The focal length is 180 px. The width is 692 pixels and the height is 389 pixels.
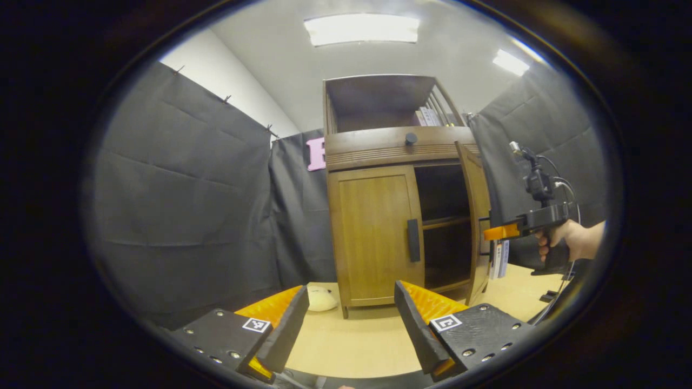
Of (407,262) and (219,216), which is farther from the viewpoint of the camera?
(219,216)

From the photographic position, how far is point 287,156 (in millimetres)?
1295

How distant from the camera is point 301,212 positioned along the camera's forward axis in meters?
1.196

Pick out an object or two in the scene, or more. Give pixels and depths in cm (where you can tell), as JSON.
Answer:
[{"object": "black vertical handle", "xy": [413, 240], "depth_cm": 41.4}, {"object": "pale wooden floor", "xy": [346, 346]}, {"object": "round knob", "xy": [411, 139], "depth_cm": 44.9}, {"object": "wooden shoe cabinet", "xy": [373, 146], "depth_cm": 47.5}]

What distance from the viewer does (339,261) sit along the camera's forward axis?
1.448 feet

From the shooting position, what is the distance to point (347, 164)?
0.476 metres

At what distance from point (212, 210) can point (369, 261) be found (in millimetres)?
917

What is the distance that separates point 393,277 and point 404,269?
39mm

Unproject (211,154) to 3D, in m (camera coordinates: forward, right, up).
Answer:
(0.824, -0.860, 0.303)

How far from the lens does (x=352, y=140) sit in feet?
1.594

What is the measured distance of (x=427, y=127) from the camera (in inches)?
18.10

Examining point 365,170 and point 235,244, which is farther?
point 235,244

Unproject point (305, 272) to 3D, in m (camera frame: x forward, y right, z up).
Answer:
(1.123, -0.296, -0.632)

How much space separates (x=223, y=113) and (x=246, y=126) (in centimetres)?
28.4

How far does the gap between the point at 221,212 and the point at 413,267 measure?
3.425 feet

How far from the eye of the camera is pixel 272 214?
4.019 ft

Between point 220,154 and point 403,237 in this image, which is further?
point 220,154

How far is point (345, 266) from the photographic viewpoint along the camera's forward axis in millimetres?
437
